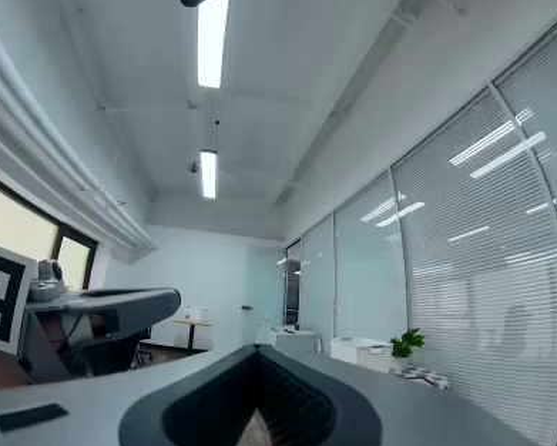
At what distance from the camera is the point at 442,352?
109.5cm

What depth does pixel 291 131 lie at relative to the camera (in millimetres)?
3065

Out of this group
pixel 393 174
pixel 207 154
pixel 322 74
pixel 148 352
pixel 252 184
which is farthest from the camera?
pixel 252 184

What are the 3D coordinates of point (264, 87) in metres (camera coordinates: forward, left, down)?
(2.364, 0.152, -1.618)

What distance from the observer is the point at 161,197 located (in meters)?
4.434

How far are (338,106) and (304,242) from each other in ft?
7.322

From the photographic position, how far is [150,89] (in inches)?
82.26

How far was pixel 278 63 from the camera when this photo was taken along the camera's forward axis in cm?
207.5

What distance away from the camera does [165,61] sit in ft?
5.964

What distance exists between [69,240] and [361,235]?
151.89 inches

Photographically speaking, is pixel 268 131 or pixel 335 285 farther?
pixel 268 131

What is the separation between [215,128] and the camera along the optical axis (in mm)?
2924

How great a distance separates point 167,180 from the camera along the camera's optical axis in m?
4.054

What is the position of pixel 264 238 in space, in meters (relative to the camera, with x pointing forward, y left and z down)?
(4.746, 0.316, 0.345)

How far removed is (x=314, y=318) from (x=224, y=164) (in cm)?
299.3

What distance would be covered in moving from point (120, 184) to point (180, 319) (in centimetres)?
242.3

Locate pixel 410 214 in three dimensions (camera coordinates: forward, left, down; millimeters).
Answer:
(1640, -1092, -84)

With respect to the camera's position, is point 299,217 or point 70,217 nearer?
point 70,217

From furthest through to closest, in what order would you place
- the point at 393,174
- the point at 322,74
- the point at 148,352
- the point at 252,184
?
the point at 252,184
the point at 148,352
the point at 322,74
the point at 393,174

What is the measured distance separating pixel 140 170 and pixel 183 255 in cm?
187.6

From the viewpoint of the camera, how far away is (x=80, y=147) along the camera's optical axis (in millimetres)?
1835

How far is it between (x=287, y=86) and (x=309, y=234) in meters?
2.224

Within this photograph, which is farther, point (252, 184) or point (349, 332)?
point (252, 184)
